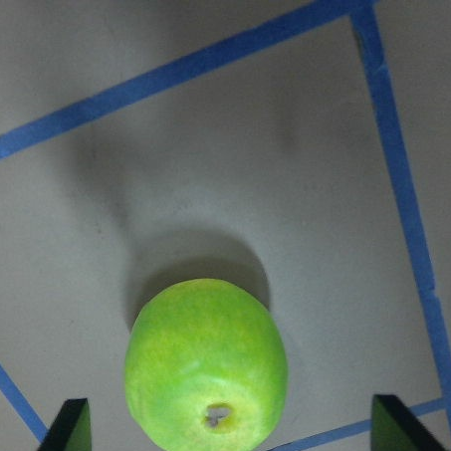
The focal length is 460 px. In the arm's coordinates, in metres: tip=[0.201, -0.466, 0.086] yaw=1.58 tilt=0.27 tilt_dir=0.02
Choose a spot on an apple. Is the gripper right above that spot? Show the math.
Apple: at (205, 358)
Spot straight below the gripper: (221, 346)
Gap right in the picture ≈ -0.007 m
Gap up in the picture ≈ -0.005 m
Picture right, in the arm's axes = (cos(yaw), sin(yaw)) = (cos(1.58), sin(1.58)) = (-0.009, 1.000)
Picture up, in the arm's axes = (-sin(yaw), cos(yaw)) = (-1.000, -0.009)
Move = gap right · picture right + gap up · picture up = -0.007 · (-0.009, 1.000) + (-0.005) · (-1.000, -0.009) = (0.005, -0.007) m
New position = tip + move = (0.201, -0.466) + (0.005, -0.007) = (0.206, -0.473) m
Distance to move = √(0.005² + (-0.007)²) = 0.009 m
Lined up (within 0.02 m)? 0.009 < 0.02, so yes
